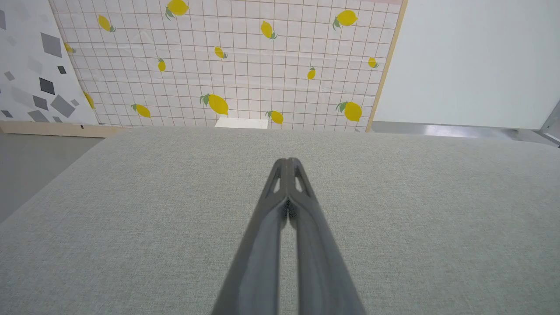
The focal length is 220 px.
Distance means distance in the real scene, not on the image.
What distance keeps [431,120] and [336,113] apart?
23.89 inches

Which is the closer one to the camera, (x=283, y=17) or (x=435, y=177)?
(x=435, y=177)

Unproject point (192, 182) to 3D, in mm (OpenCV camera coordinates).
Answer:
(-122, 47, 308)

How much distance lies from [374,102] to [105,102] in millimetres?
1193

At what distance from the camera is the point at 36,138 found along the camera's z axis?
1041mm

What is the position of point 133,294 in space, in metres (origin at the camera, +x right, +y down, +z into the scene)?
(-0.130, 0.130, 0.187)

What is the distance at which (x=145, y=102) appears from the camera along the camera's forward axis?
948 millimetres

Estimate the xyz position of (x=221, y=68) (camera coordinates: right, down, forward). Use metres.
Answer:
(-0.227, -0.326, 0.866)

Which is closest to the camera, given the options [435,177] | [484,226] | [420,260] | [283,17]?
[420,260]

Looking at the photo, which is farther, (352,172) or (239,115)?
(239,115)

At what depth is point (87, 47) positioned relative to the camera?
2.662 ft

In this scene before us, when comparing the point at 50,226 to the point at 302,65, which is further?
the point at 302,65

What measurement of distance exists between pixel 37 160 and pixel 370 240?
1368 millimetres

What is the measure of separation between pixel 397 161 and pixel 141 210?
39.3 centimetres

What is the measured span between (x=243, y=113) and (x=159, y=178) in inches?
27.25

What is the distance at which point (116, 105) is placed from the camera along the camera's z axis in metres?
0.956

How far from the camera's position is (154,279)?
199 millimetres

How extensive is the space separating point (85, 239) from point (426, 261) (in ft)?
1.211

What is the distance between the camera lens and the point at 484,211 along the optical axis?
27.6cm

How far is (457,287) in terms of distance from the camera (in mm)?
199

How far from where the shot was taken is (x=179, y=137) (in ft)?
1.380

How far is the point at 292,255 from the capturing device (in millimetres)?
220

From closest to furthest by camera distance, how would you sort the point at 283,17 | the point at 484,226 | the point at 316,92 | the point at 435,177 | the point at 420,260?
the point at 420,260 → the point at 484,226 → the point at 435,177 → the point at 283,17 → the point at 316,92
